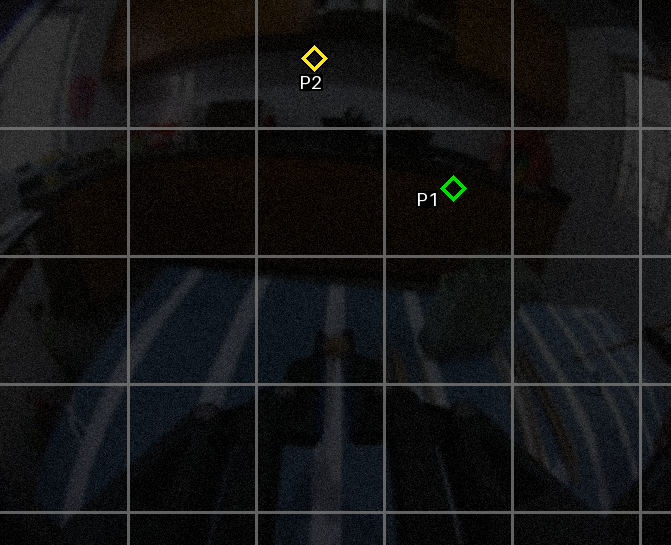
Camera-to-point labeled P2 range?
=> 1.33 m or so.
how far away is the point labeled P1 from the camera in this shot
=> That's 1.32 m.
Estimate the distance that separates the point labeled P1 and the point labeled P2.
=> Roughly 1.29 m.
